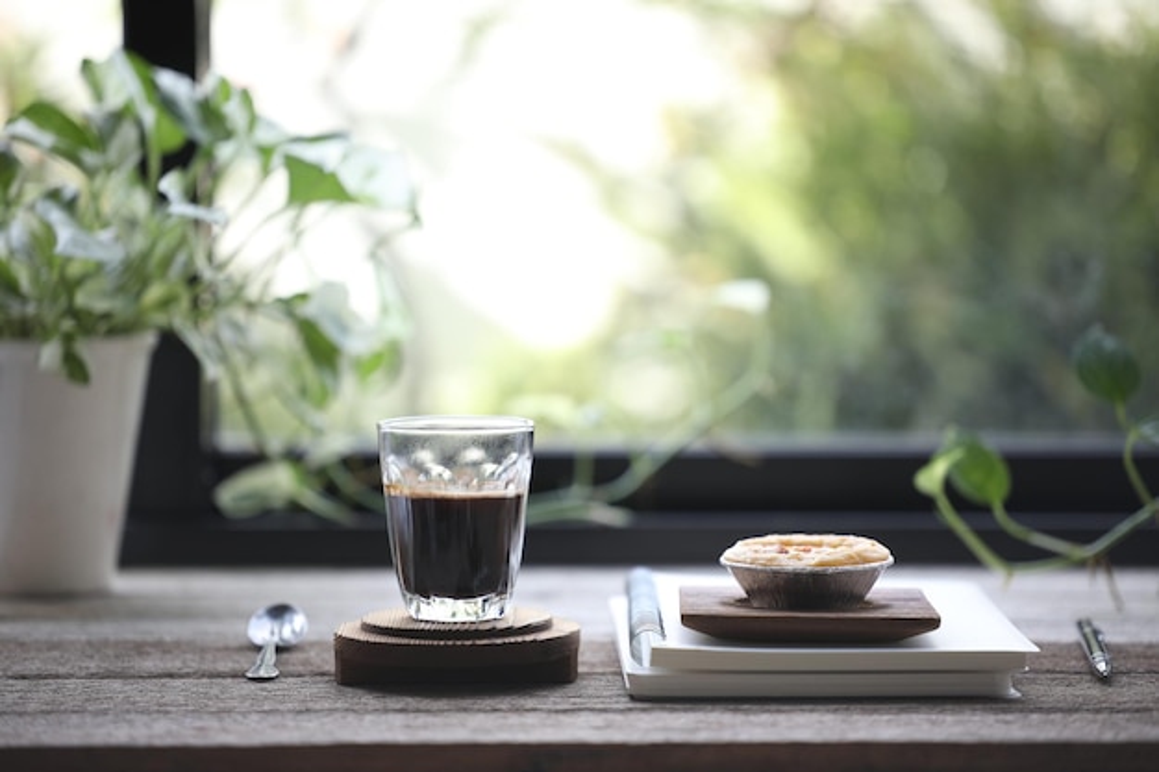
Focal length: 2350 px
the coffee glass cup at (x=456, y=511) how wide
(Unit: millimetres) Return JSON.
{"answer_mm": 61}
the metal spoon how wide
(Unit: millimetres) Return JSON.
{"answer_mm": 23}
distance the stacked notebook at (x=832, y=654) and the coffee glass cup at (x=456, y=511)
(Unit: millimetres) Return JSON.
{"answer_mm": 174}
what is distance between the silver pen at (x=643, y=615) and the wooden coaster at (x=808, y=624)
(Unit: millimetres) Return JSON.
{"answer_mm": 84}
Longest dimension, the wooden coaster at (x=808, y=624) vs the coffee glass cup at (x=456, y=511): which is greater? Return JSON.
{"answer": "wooden coaster"}
